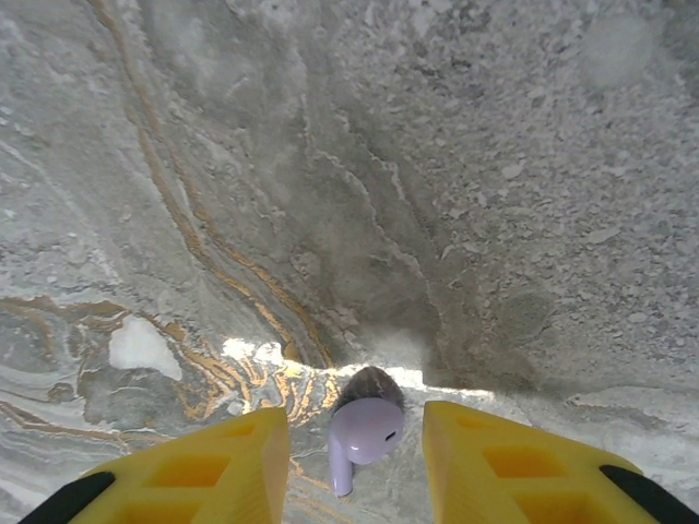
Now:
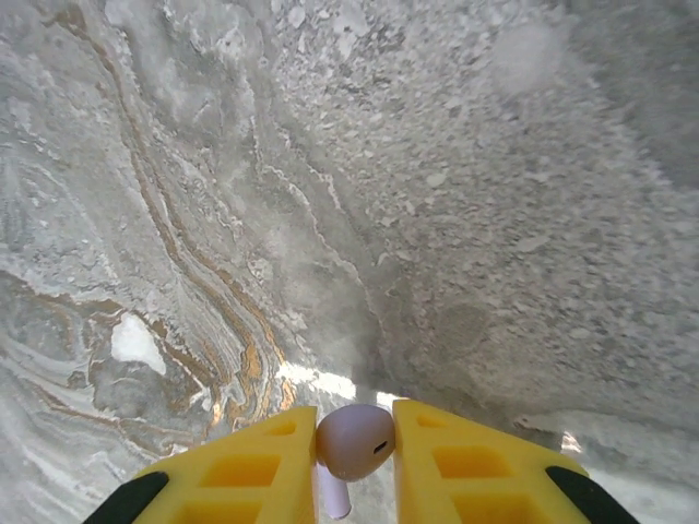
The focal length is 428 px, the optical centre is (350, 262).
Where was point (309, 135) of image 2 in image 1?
[373, 119]
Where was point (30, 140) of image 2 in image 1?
out of view
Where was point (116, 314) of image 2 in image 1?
[116, 318]
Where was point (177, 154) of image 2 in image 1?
[202, 134]
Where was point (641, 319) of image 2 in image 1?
[695, 302]
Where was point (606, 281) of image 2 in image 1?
[668, 269]
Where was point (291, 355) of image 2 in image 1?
[337, 352]
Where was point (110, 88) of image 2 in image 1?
[109, 51]
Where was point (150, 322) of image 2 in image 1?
[162, 325]
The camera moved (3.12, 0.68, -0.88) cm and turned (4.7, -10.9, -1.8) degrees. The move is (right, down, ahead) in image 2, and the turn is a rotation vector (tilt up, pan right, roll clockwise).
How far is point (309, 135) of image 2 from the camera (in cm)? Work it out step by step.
In image 1: (373, 119)
Lens distortion: small
Without the rotation = (373, 119) rotated by (-4.7, 10.9, 1.8) degrees = (459, 156)
Disparity in x = 459 − 309 = 150 px
Pixels from centre = 459 − 350 = 109 px
Depth = (focal length × move right − pixels from centre × move ahead) ÷ disparity = (428 × 3.12 − 109 × (-0.88)) ÷ 150 = (1335.36 − (-95.92)) ÷ 150 = 1431.28 ÷ 150 = 9.5 cm
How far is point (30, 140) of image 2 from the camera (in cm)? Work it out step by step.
In image 1: out of view, so can't triangulate
Estimated depth ≈ 12.6 cm
